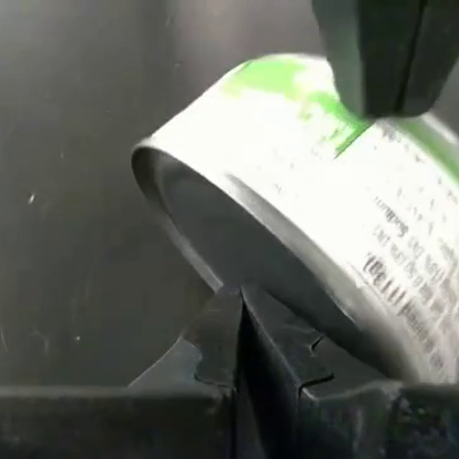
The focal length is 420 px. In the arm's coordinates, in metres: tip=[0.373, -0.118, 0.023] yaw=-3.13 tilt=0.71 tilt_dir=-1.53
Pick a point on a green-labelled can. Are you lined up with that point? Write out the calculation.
Green-labelled can: at (355, 242)
Spot straight below the gripper: (238, 321)
Gap right in the picture ≈ 0.017 m
Gap up in the picture ≈ 0.004 m
Picture right, in the arm's axes = (cos(yaw), sin(yaw)) = (cos(-3.13), sin(-3.13)) = (-1.000, -0.012)
Picture up, in the arm's axes = (-sin(yaw), cos(yaw)) = (0.012, -1.000)
Move = gap right × picture right + gap up × picture up = 0.017 × (-1.000, -0.012) + 0.004 × (0.012, -1.000) = (-0.017, -0.004) m
New position = tip + move = (0.373, -0.118) + (-0.017, -0.004) = (0.356, -0.122) m
Length of the move = √((-0.017)² + (-0.004)²) = 0.017 m
Lined up (within 0.02 m)? 0.017 < 0.02, so yes
